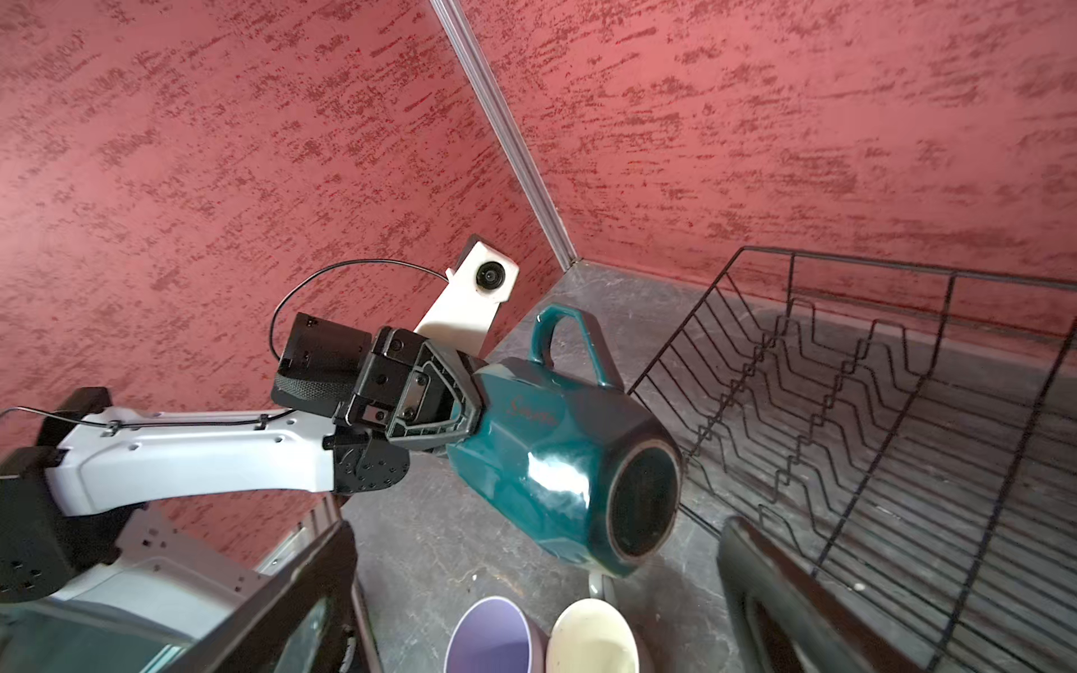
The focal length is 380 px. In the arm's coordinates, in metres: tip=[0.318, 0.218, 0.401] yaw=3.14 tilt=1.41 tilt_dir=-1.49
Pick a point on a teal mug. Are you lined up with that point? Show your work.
Teal mug: at (570, 456)
Where the gripper would land if lowered straight down: below the image
Gap right in the image: about 0.002 m
Gap up in the image: about 0.045 m
Image right, in the arm's axes = (cos(yaw), sin(yaw)) = (cos(3.14), sin(3.14)) = (-1.000, 0.002)
Image up, in the arm's axes = (-sin(yaw), cos(yaw)) = (-0.002, -1.000)
Move = gap right * image right + gap up * image up = 0.002 * (-1.000, 0.002) + 0.045 * (-0.002, -1.000) = (-0.002, -0.045) m
Target = tip + move = (0.318, 0.218) + (-0.002, -0.045) = (0.316, 0.173) m
Distance to move = sqrt((-0.002)^2 + (-0.045)^2) = 0.045 m
Lined up (within 0.02 m)? 0.045 >= 0.02, so no
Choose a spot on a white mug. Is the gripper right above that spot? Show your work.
White mug: at (596, 643)
Where the gripper would land if lowered straight down: below the image
Gap right in the image: about -0.099 m
Gap up in the image: about 0.076 m
Image right, in the arm's axes = (cos(yaw), sin(yaw)) = (cos(3.14), sin(3.14)) = (-1.000, 0.002)
Image up, in the arm's axes = (-sin(yaw), cos(yaw)) = (-0.002, -1.000)
Move = gap right * image right + gap up * image up = -0.099 * (-1.000, 0.002) + 0.076 * (-0.002, -1.000) = (0.099, -0.076) m
Target = tip + move = (0.318, 0.218) + (0.099, -0.076) = (0.417, 0.142) m
Distance to move = sqrt(0.099^2 + (-0.076)^2) = 0.125 m
Lined up (within 0.02 m)? 0.125 >= 0.02, so no
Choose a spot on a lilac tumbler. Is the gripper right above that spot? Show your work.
Lilac tumbler: at (499, 643)
Where the gripper would land if lowered straight down: below the image
Gap right in the image: about -0.189 m
Gap up in the image: about 0.080 m
Image right, in the arm's axes = (cos(yaw), sin(yaw)) = (cos(3.14), sin(3.14)) = (-1.000, 0.002)
Image up, in the arm's axes = (-sin(yaw), cos(yaw)) = (-0.002, -1.000)
Move = gap right * image right + gap up * image up = -0.189 * (-1.000, 0.002) + 0.080 * (-0.002, -1.000) = (0.189, -0.080) m
Target = tip + move = (0.318, 0.218) + (0.189, -0.080) = (0.507, 0.138) m
Distance to move = sqrt(0.189^2 + (-0.080)^2) = 0.205 m
Lined up (within 0.02 m)? 0.205 >= 0.02, so no
